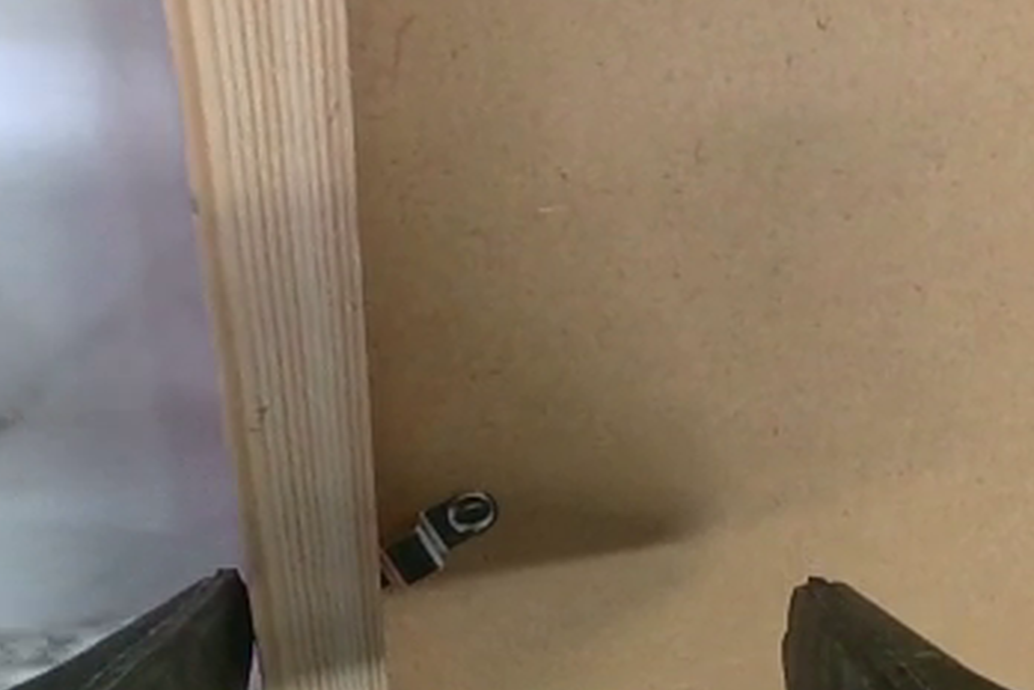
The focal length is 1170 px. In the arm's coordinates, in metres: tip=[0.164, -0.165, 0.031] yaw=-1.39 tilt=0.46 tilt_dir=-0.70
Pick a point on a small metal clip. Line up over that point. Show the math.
Small metal clip: at (467, 516)
Where the gripper would land: (494, 544)
Gap right in the image ≈ -0.003 m
Gap up in the image ≈ 0.007 m
Image right, in the arm's axes = (cos(yaw), sin(yaw)) = (cos(-1.39), sin(-1.39)) = (0.180, -0.984)
Image up, in the arm's axes = (-sin(yaw), cos(yaw)) = (0.984, 0.180)
Move = gap right × image right + gap up × image up = -0.003 × (0.180, -0.984) + 0.007 × (0.984, 0.180) = (0.006, 0.004) m
Goal = tip + move = (0.164, -0.165) + (0.006, 0.004) = (0.170, -0.161) m
Distance to move = √(0.006² + 0.004²) = 0.007 m
Lined up to begin with (within 0.02 m)? 0.007 < 0.02, so yes
